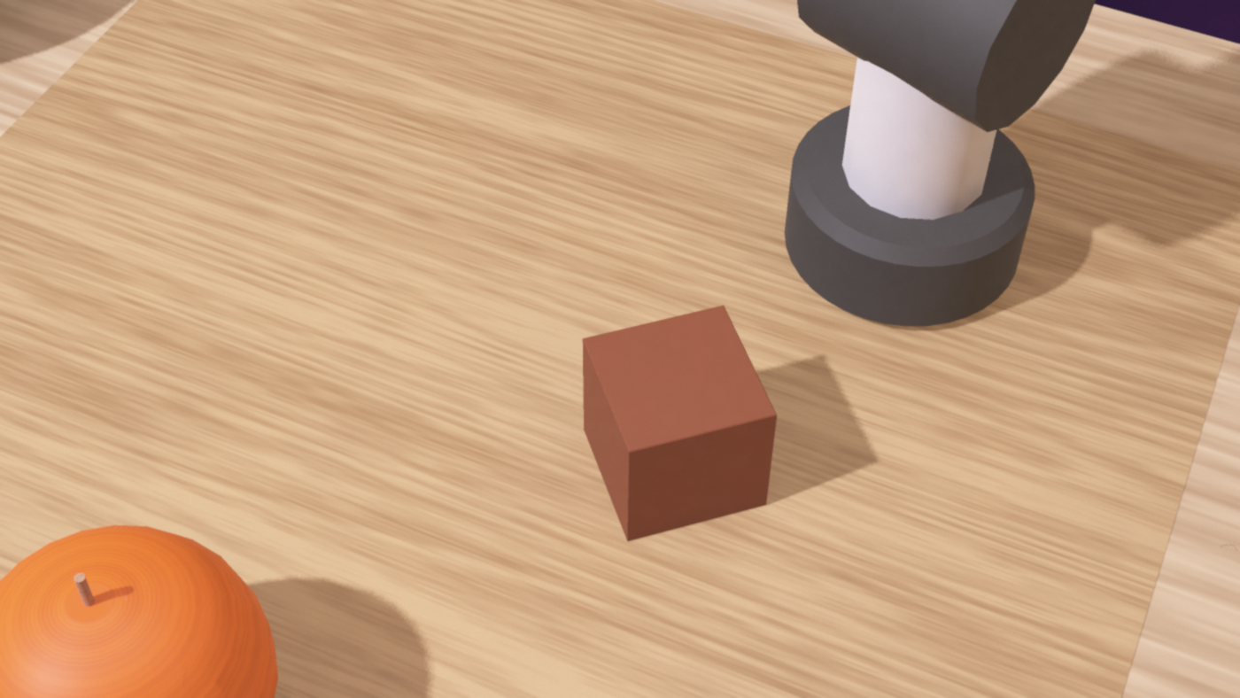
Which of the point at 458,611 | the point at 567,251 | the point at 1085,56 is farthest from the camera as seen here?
the point at 1085,56

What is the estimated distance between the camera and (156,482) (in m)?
0.510

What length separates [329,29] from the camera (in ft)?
2.114

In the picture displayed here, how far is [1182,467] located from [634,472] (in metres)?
0.167

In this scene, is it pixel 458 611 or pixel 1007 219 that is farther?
pixel 1007 219

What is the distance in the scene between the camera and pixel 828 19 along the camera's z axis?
0.495 metres

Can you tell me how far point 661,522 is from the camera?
496 mm

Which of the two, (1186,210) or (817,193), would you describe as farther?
(1186,210)

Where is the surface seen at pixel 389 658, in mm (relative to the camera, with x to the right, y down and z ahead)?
(-62, 83, 473)

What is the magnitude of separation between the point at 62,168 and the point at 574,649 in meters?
0.256

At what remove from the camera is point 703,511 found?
0.499 m

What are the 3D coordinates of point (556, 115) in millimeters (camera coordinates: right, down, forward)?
(-22, -81, 615)

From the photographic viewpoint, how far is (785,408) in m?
0.530

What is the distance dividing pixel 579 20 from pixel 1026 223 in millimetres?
195

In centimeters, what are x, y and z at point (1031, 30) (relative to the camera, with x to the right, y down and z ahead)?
(11.1, -8.6, 47.4)

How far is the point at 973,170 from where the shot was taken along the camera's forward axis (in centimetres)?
52.5

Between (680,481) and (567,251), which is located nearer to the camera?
(680,481)

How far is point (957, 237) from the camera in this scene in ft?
1.734

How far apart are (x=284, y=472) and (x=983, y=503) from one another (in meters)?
0.202

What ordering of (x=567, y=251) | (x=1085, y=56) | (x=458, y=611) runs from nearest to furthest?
(x=458, y=611) < (x=567, y=251) < (x=1085, y=56)

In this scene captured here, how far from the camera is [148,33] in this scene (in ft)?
2.107

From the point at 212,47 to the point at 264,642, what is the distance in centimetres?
28.5

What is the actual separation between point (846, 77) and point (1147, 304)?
13.9cm
